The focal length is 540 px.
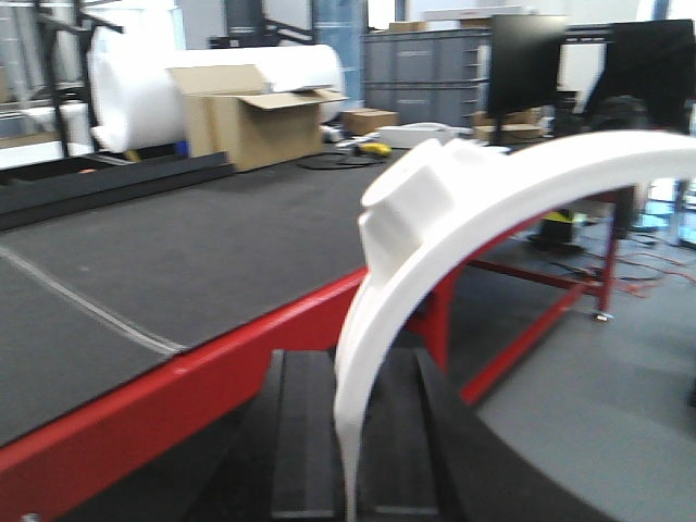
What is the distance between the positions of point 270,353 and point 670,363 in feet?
5.586

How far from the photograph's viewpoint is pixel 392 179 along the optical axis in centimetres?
10.0

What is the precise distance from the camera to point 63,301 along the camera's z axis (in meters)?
0.934

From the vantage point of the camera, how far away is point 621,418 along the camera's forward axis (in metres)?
1.682

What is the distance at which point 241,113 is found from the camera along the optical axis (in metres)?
1.711

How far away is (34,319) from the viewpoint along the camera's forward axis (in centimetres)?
87.3

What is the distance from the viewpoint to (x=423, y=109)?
7.891ft

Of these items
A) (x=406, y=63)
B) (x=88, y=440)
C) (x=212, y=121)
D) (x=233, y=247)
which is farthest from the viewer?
(x=406, y=63)

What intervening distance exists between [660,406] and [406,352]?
6.374 feet

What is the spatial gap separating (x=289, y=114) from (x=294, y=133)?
69 mm

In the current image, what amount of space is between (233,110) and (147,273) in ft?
2.697

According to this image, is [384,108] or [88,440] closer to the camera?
[88,440]

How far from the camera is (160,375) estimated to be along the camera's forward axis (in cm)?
70.3

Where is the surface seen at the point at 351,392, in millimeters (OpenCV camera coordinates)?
(1, 27, 98)

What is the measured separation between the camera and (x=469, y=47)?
2229 mm

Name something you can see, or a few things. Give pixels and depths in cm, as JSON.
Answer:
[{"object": "white curved PVC pipe", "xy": [435, 250], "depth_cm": 9.5}, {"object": "raised collar", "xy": [424, 185], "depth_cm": 9.8}]

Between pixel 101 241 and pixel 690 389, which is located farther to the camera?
pixel 690 389

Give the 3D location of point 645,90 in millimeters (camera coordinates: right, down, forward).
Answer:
(1171, -591, 2112)
